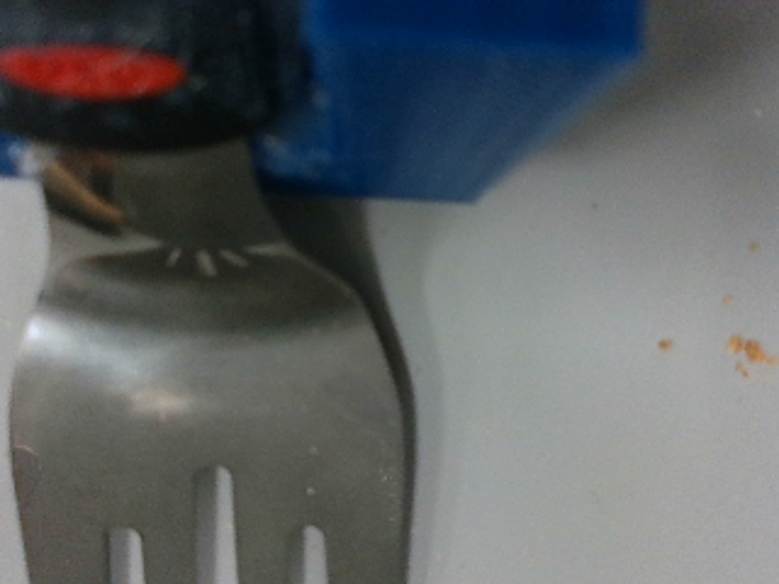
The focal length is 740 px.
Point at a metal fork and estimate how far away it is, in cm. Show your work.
Location: (193, 354)
Edges: (18, 363), (385, 363)
Span in pixels = 385 − 18 = 367 px
True span ≈ 3.8 cm
Depth = focal length × true span / span in pixels = 740 × 3.8 / 367 = 7.7 cm
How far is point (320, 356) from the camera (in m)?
0.078
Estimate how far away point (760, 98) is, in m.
0.077
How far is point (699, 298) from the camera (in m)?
0.083
